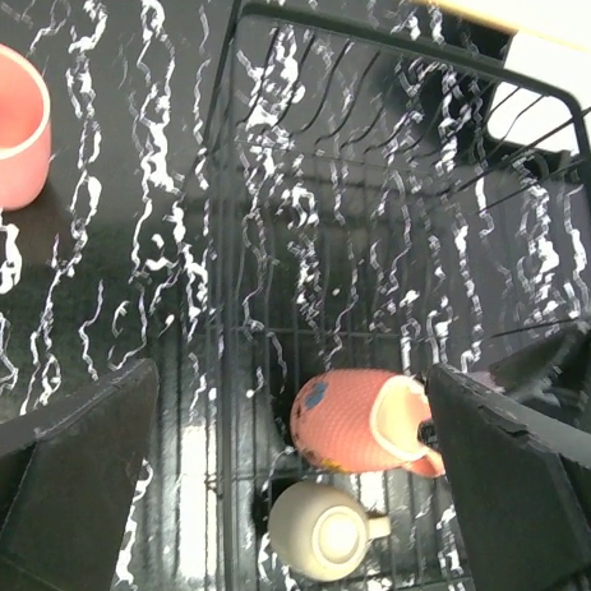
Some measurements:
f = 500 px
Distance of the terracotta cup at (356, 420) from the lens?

32.2cm

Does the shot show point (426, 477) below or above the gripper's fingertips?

below

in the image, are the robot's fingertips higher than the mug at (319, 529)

yes

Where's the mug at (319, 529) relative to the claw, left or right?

right

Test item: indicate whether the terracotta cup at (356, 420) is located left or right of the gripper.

right

